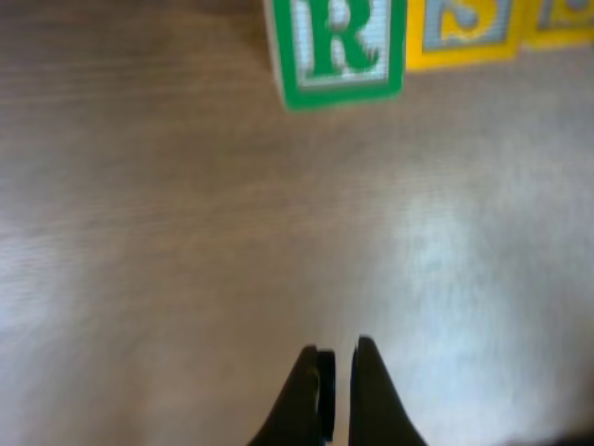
I'd like to know which is nearer the camera: the spot at pixel (x=83, y=374) or the spot at pixel (x=32, y=301).
=> The spot at pixel (x=32, y=301)
Could you work out the distance between the spot at pixel (x=214, y=154) and the spot at pixel (x=441, y=336)? Round it.
=> Approximately 6 in
Let me know how far beyond the spot at pixel (x=214, y=154) the spot at pixel (x=130, y=281) sits along the viewing direction. Round it.
=> Approximately 1 in
quick check: the spot at pixel (x=441, y=336) or the spot at pixel (x=390, y=56) closer to cam?
=> The spot at pixel (x=390, y=56)
Find the distance between the spot at pixel (x=561, y=66) and the camera. Round it.
=> Approximately 5 in
